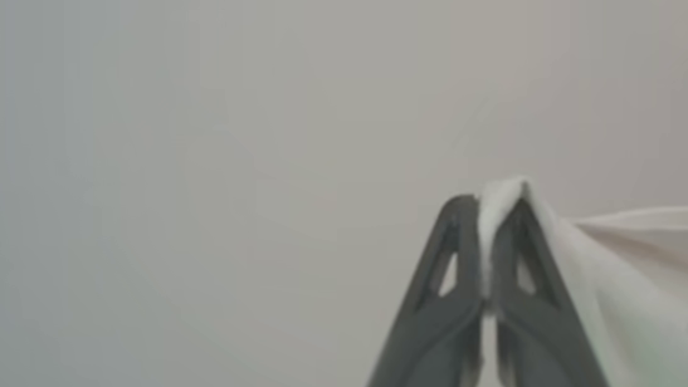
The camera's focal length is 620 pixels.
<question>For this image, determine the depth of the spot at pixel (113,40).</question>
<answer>around 36.5 centimeters</answer>
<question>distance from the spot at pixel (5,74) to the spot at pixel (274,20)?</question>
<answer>around 14.3 centimeters</answer>
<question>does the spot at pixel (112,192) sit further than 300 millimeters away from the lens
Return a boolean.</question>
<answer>true</answer>
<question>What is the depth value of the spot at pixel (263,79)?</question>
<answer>around 36.7 centimeters</answer>
